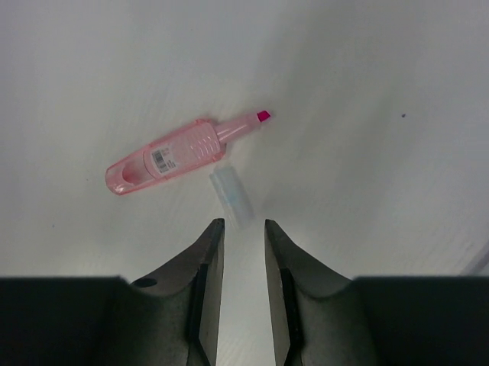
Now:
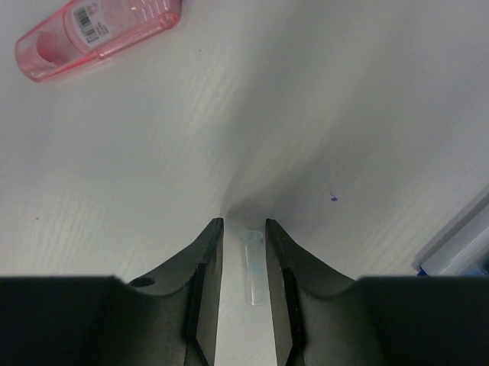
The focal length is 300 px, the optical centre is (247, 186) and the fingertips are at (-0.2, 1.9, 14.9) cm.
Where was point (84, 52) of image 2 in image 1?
[156, 178]
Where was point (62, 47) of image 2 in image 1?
[140, 173]
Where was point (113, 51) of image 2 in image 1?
[176, 176]
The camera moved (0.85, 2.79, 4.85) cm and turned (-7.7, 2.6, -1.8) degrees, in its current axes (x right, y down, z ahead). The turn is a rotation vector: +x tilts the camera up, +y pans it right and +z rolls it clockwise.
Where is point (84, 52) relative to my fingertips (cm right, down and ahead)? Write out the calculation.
In image 1: (156, 178)
Lens distortion: small
With the camera's turn undone = (156, 178) rotated by (7.7, -2.6, 1.8) degrees = (141, 134)
Parallax in y = 134 - 52 = 82 px
Pixels from centre = 134 - 186 = -52 px
Depth = (focal length × move down - pixels from centre × move ahead) / parallax = (300 × 2.79 - (-52) × 4.85) / 82 = (837 - (-252.2)) / 82 = 1089.2 / 82 = 13.3 cm
Right of the camera = (x - centre x) × depth / focal length = (84 - 247) × 13.3 / 300 = -7.2 cm
Down from the camera = (y - centre y) × depth / focal length = (52 - 186) × 13.3 / 300 = -5.9 cm
Offset = (right, down, depth) - fingertips = (-7.2, -5.9, 13.3) - (-0.2, 1.9, 14.9) = (-7.0, -7.8, -1.6) cm
Would closing now pinch that exact spot? no
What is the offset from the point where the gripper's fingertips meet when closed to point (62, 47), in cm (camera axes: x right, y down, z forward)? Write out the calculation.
In image 1: (140, 173)
Lens distortion: small
With the camera's turn undone = (140, 173) rotated by (7.7, -2.6, 1.8) degrees = (124, 128)
Parallax in y = 128 - 47 = 81 px
Pixels from centre = 128 - 186 = -58 px
Depth = (focal length × move down - pixels from centre × move ahead) / parallax = (300 × 2.79 - (-58) × 4.85) / 81 = (837 - (-281.3)) / 81 = 1118.3 / 81 = 13.8 cm
Right of the camera = (x - centre x) × depth / focal length = (62 - 247) × 13.8 / 300 = -8.5 cm
Down from the camera = (y - centre y) × depth / focal length = (47 - 186) × 13.8 / 300 = -6.4 cm
Offset = (right, down, depth) - fingertips = (-8.5, -6.4, 13.8) - (-0.2, 1.9, 14.9) = (-8.3, -8.3, -1.1) cm
Would closing now pinch that exact spot? no
